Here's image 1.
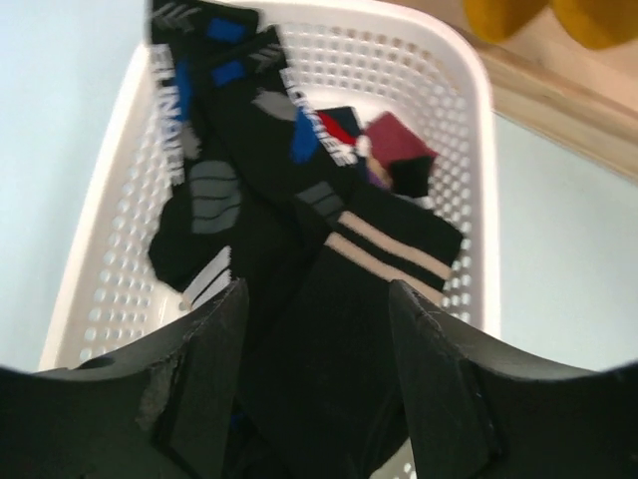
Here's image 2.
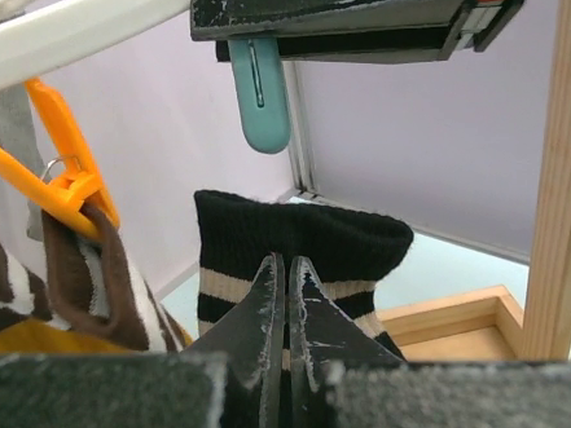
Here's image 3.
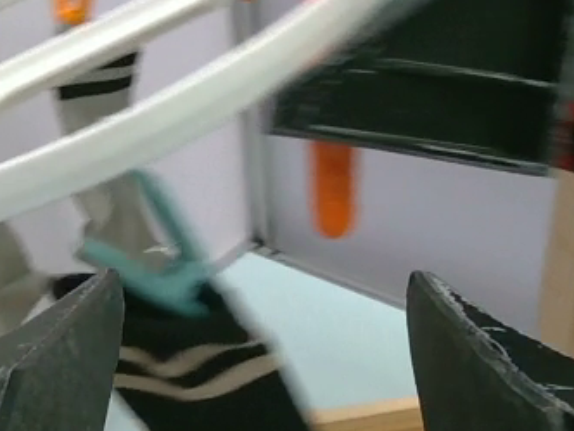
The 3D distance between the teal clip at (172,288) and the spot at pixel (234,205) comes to 72.8 cm.
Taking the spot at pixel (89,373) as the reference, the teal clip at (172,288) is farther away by 12.4 cm.
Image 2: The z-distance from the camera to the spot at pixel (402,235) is 16.4 cm.
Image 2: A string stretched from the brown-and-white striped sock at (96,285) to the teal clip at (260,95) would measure 9.2 cm.
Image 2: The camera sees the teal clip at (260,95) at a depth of 16.3 cm.
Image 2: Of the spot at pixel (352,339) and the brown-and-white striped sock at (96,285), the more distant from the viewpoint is the brown-and-white striped sock at (96,285).
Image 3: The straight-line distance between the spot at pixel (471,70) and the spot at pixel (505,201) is 57.5 cm.
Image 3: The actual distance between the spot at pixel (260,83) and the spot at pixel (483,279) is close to 65.3 cm.
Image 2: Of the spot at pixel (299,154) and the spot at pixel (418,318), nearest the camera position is the spot at pixel (418,318).
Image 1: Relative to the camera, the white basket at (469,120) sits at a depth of 26.5 cm.
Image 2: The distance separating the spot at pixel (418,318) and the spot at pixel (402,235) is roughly 41.4 cm.
